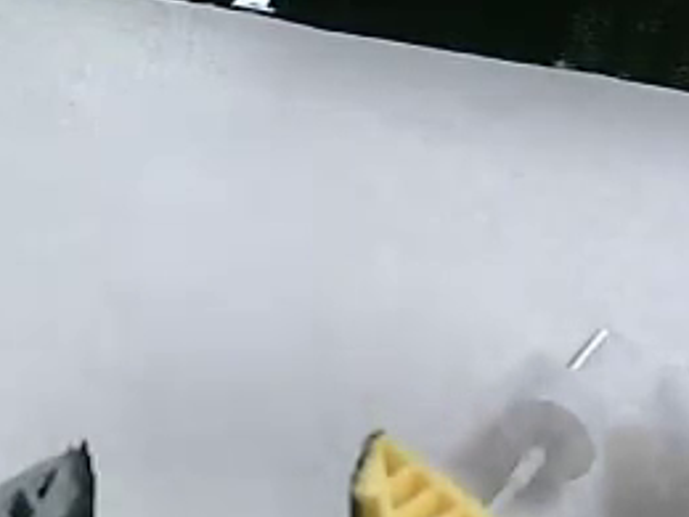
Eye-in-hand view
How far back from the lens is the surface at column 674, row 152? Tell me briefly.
Looks like 467 millimeters.
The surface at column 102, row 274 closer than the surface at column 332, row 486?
No
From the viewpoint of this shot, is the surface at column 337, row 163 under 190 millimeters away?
No
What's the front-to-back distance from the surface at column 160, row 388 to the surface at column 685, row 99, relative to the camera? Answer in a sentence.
It's 173 millimeters deeper.
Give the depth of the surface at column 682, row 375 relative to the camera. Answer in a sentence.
The surface at column 682, row 375 sits about 366 millimeters away.
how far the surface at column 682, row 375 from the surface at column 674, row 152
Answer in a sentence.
It's about 127 millimeters.
